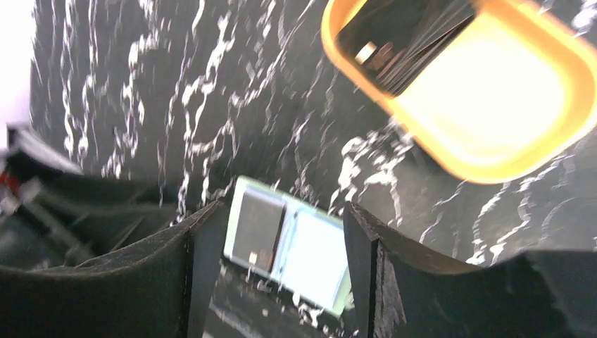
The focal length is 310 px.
fingertips to the tan-gold oval tray at [493, 92], forward component along the gripper's axis only?
A: 65 millimeters
B: 111 millimeters
B: 111 millimeters
Is the tan-gold oval tray at [493, 92] positioned to the left or right of the gripper in this frame?
A: right
B: left
A: right
